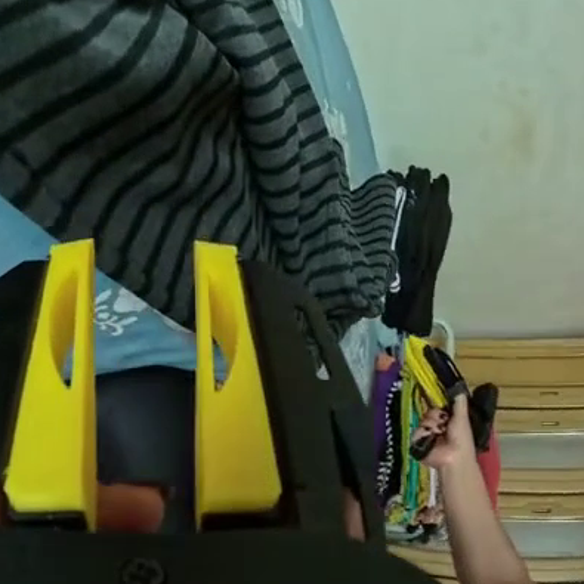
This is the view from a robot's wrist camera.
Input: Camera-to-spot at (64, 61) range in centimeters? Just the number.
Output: 17.6
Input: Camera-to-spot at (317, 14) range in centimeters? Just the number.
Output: 87.0
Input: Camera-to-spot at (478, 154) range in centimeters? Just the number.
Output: 143.2
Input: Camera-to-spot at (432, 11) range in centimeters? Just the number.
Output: 103.4
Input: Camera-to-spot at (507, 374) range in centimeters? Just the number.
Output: 222.6
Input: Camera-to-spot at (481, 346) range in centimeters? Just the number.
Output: 233.0
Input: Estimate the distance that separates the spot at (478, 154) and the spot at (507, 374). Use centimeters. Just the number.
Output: 131.6
